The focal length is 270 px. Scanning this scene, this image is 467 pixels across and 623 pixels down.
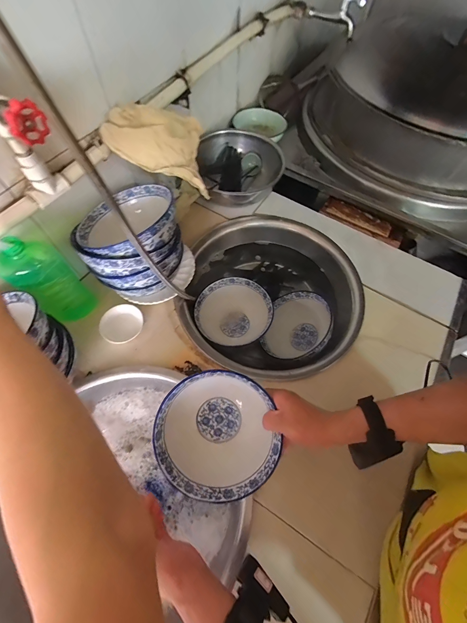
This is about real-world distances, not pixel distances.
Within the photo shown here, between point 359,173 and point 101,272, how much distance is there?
85.2 cm

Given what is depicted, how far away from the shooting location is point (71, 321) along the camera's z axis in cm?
61.2

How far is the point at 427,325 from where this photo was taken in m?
0.683

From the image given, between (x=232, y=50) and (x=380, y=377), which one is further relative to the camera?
(x=232, y=50)

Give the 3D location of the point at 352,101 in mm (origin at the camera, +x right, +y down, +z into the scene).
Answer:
(386, -679, 887)

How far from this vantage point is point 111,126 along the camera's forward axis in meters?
0.506

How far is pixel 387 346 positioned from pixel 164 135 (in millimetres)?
666

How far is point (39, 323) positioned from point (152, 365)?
23.0 cm

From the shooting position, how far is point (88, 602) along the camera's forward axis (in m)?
0.136

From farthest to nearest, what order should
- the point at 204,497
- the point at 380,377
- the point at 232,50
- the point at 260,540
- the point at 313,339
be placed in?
the point at 232,50 > the point at 313,339 > the point at 380,377 > the point at 260,540 > the point at 204,497

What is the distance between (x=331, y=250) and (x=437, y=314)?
12.73 inches

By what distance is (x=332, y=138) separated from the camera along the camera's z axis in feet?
3.145

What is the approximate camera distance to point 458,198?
2.812 feet

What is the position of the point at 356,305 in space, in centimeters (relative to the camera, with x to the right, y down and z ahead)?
(30.8, -1.5, 68.6)

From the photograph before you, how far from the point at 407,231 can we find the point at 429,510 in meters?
0.795

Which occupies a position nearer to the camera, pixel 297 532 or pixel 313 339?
pixel 297 532

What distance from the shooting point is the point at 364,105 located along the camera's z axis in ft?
2.778

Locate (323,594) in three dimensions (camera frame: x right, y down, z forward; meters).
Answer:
(0.147, 0.463, 0.447)

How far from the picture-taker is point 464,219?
35.34 inches

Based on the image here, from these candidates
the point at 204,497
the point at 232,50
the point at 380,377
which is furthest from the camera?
the point at 232,50

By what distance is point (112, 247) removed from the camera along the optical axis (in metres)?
0.474

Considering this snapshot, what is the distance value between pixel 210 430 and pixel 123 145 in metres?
0.550

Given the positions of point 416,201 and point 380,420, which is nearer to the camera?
point 380,420
